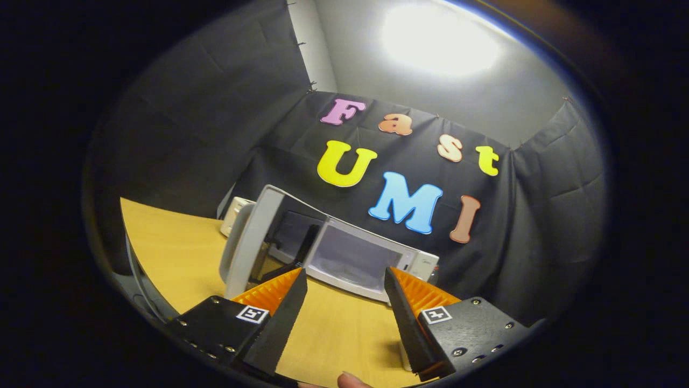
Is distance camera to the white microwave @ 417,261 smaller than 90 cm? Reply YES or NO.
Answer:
YES.
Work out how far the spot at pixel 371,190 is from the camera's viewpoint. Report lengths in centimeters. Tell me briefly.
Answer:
Maybe 90.7 cm.
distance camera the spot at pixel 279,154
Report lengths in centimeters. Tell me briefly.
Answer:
Looks like 101.4 cm.
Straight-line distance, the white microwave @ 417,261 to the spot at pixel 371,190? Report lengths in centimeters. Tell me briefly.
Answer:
Approximately 52.4 cm.
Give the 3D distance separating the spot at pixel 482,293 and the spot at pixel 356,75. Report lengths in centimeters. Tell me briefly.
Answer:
That's roughly 318.0 cm.
